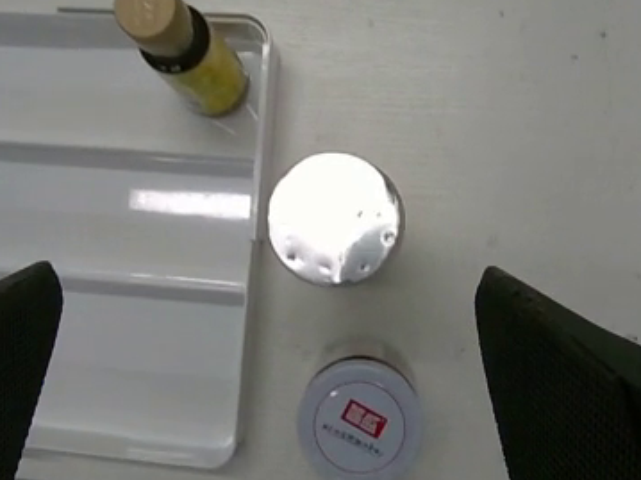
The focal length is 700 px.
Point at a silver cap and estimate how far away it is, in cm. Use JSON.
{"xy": [336, 216], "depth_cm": 29.2}
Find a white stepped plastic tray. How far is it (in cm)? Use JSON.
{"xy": [11, 140], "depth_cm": 46.1}
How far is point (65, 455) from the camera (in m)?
0.45
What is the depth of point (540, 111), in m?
0.43
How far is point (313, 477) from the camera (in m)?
0.43
